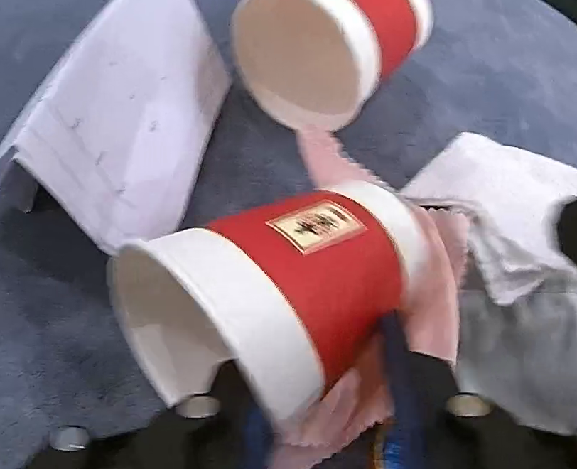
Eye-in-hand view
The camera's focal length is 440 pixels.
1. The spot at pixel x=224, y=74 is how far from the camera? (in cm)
Estimated at 19.9 centimetres.
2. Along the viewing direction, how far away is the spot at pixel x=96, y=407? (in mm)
About 141 millimetres.
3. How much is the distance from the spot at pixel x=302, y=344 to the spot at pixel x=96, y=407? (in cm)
My estimate is 9.3 centimetres.
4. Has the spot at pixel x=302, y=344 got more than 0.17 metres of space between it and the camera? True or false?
False
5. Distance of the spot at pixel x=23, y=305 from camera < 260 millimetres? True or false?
True
